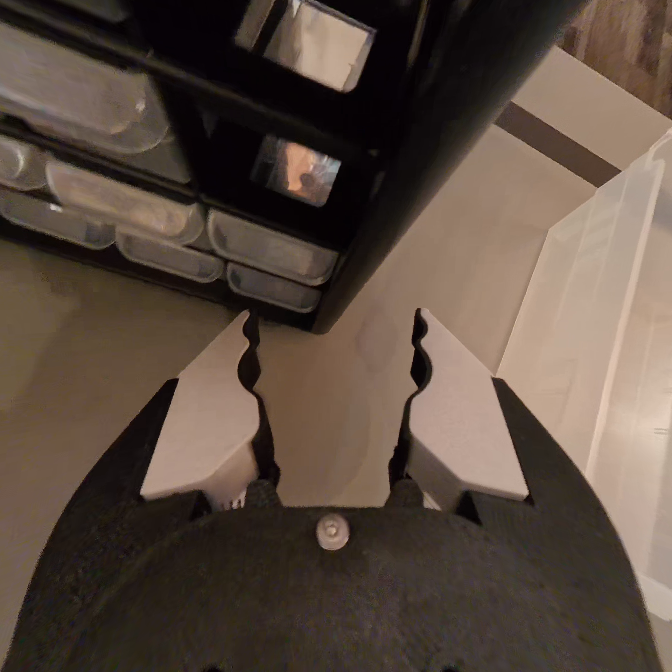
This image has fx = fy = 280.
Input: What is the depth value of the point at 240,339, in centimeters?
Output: 10.5 centimeters
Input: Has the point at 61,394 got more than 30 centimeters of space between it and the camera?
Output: no
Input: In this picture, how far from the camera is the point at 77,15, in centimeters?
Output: 6.1 centimeters
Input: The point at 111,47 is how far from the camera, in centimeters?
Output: 6.3 centimeters
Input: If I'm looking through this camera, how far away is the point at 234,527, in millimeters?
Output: 50 millimeters
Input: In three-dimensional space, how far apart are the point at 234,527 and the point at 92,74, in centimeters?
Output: 10.8 centimeters
